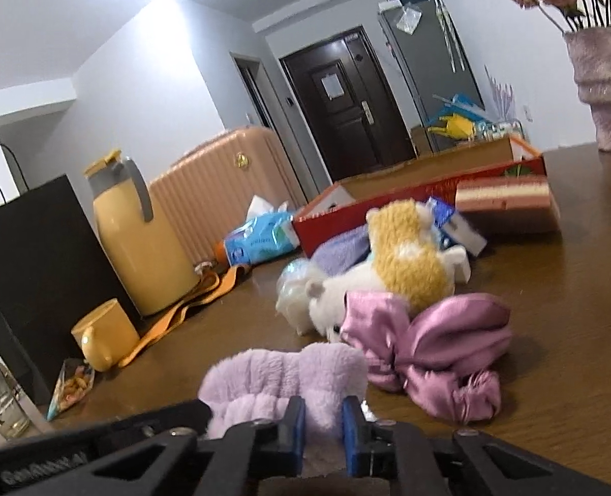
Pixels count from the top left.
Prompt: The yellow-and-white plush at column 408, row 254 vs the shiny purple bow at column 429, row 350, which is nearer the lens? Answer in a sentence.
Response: Of the yellow-and-white plush at column 408, row 254 and the shiny purple bow at column 429, row 350, the one in front from the camera's view is the shiny purple bow.

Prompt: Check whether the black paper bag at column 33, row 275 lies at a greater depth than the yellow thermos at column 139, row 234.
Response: no

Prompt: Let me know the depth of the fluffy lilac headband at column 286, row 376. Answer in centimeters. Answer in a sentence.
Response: The range from the camera to the fluffy lilac headband at column 286, row 376 is 14.5 cm.

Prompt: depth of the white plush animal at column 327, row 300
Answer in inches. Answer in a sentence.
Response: Relative to the camera, the white plush animal at column 327, row 300 sits at a depth of 11.2 in.

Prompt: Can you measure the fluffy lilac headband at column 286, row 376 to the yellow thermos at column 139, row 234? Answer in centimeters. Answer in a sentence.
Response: The distance separating the fluffy lilac headband at column 286, row 376 and the yellow thermos at column 139, row 234 is roughly 56.4 cm.

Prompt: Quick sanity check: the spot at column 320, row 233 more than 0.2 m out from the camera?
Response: yes

